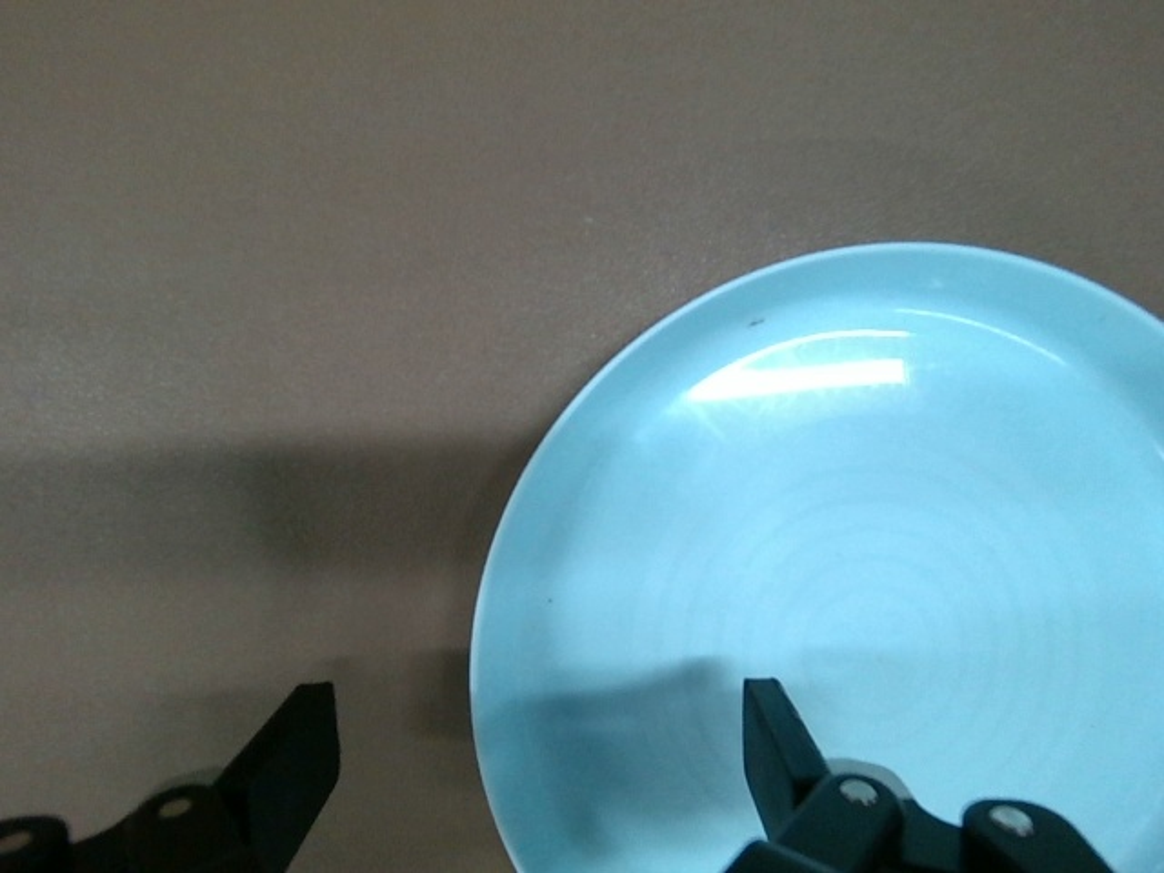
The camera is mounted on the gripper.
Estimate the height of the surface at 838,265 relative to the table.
0.016 meters

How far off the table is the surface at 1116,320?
0.020 meters

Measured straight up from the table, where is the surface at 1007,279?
0.018 meters

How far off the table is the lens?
0.162 meters

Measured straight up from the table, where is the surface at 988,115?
0.000 meters

